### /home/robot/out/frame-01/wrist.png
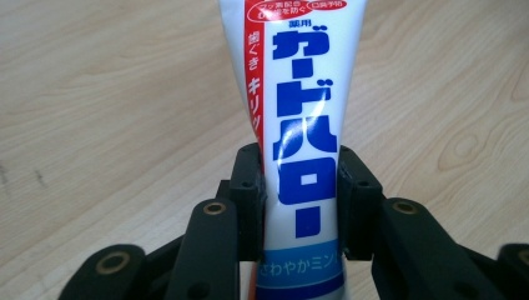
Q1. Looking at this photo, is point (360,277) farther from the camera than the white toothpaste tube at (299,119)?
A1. Yes

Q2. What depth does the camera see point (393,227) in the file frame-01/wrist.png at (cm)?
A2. 6.4 cm

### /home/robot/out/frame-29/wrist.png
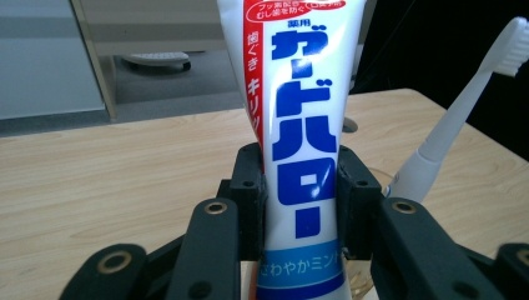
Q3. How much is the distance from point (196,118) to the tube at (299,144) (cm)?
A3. 36.1 cm

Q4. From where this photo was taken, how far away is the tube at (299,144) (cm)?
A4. 8.8 cm

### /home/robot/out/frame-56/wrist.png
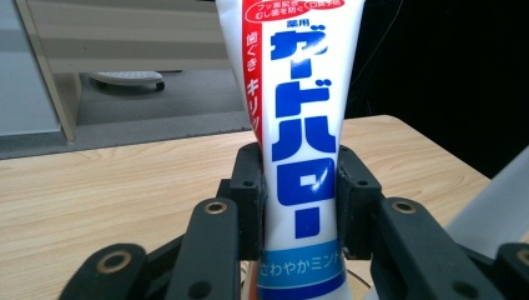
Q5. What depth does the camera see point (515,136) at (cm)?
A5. 83.4 cm

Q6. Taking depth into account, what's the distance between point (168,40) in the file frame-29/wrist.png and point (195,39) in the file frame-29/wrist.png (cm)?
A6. 12.1 cm

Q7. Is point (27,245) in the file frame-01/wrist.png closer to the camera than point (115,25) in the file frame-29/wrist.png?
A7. Yes

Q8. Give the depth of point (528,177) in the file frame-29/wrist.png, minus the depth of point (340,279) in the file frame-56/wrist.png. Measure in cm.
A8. 32.0 cm

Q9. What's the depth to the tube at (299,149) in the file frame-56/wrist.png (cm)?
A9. 8.8 cm

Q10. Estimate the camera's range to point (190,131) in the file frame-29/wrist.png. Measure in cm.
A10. 40.0 cm

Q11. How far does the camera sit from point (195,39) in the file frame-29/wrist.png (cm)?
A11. 123.7 cm

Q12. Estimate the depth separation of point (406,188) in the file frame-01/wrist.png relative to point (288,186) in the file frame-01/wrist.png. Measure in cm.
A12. 10.9 cm

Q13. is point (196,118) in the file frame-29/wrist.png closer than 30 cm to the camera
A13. No

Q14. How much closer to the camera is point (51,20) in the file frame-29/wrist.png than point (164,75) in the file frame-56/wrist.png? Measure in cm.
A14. 81.1 cm

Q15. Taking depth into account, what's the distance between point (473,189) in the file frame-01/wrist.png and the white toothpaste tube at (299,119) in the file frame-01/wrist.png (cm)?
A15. 18.3 cm

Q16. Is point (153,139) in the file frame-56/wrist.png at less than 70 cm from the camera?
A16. No

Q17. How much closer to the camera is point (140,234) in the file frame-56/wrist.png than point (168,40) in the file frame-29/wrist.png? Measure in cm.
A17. 95.8 cm

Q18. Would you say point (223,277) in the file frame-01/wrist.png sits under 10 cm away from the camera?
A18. Yes

